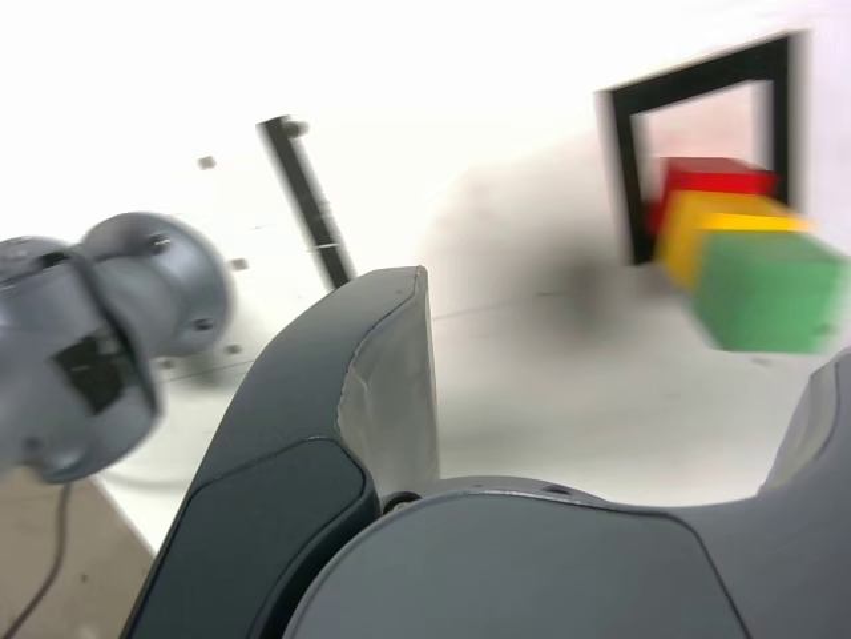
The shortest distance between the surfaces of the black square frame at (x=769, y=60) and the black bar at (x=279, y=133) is 0.170 m.
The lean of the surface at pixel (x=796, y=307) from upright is 85°.
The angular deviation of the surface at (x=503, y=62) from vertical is 90°.
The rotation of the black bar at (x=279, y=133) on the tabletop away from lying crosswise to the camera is 71°.
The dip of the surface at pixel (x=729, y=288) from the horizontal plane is 89°.
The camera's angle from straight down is 29°.
